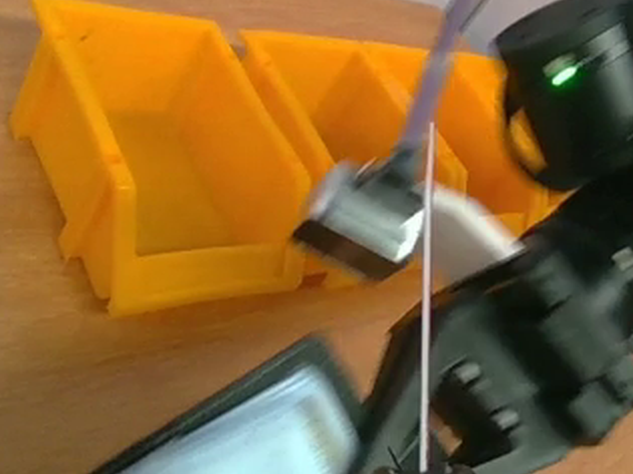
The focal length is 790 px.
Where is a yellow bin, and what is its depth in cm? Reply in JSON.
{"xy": [177, 181], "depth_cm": 50.6}
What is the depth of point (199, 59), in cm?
50.9
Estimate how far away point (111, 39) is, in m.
0.467
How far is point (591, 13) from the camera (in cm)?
29.8
